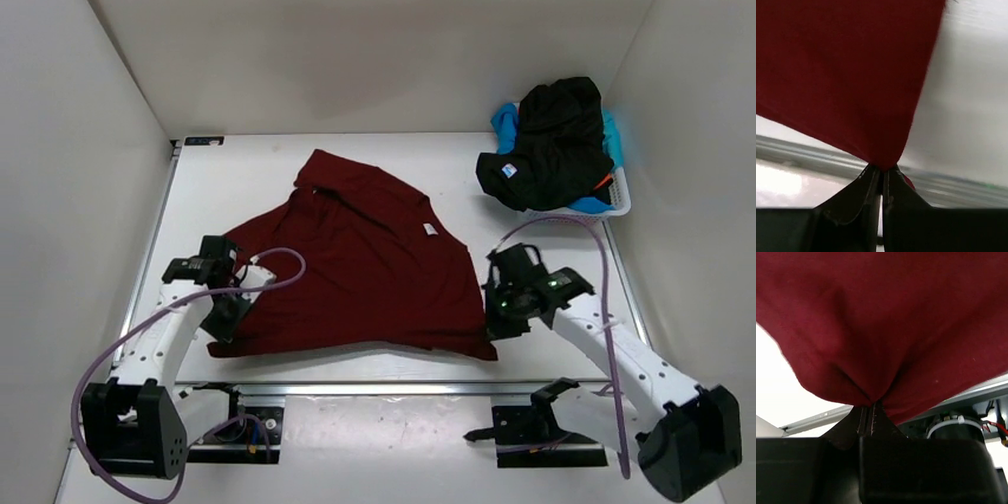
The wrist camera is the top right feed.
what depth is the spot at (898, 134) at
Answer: I'd estimate 21.5 centimeters.
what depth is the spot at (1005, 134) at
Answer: I'd estimate 19.7 centimeters.
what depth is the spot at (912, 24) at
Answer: I'd estimate 16.4 centimeters.
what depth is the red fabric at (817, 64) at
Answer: I'd estimate 19.6 centimeters.
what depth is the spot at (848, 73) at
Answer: I'd estimate 19.4 centimeters.
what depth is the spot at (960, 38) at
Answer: I'd estimate 17.0 centimeters.
